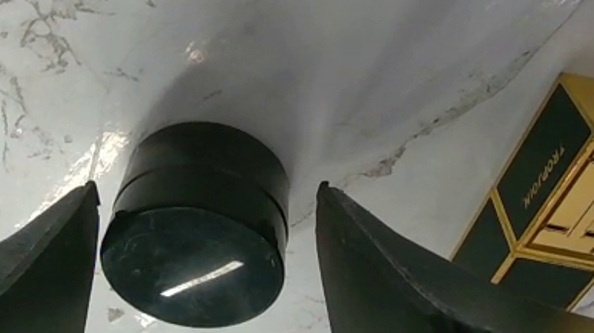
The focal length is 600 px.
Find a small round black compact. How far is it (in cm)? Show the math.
Position in the image: (194, 257)
Endpoints: (187, 325), (204, 122)
Size in the image = √((204 - 187)² + (325 - 122)²) = 204 px
True size ≈ 5.2 cm
Distance = focal length × true size / size in the image = 600 × 5.2 / 204 = 15.3 cm
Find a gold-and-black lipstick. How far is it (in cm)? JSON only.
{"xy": [576, 194], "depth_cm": 13.1}
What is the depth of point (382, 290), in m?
0.092
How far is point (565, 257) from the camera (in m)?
0.141
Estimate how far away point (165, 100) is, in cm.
15.5
